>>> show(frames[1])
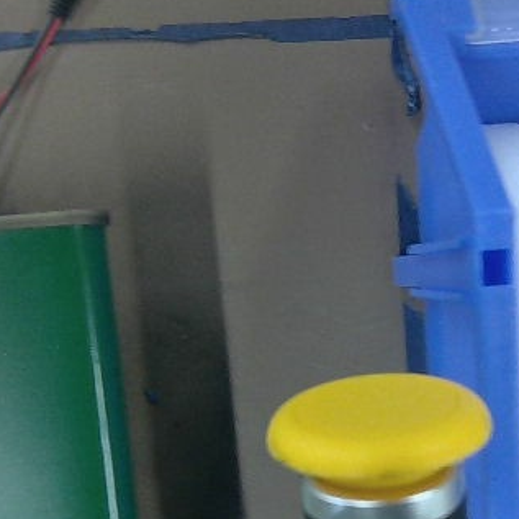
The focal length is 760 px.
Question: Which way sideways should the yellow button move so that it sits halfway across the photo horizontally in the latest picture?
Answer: left

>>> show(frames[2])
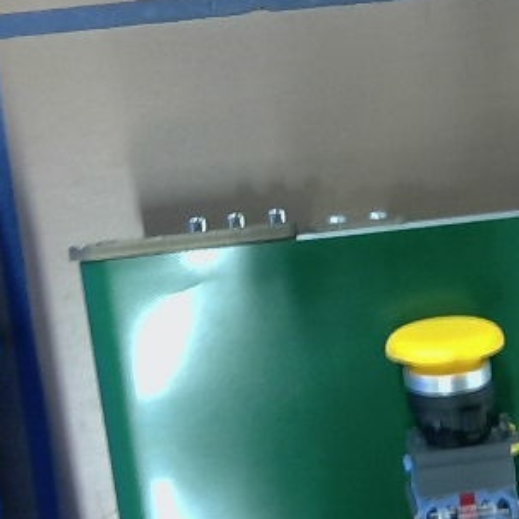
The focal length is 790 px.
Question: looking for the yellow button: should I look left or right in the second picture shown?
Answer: right

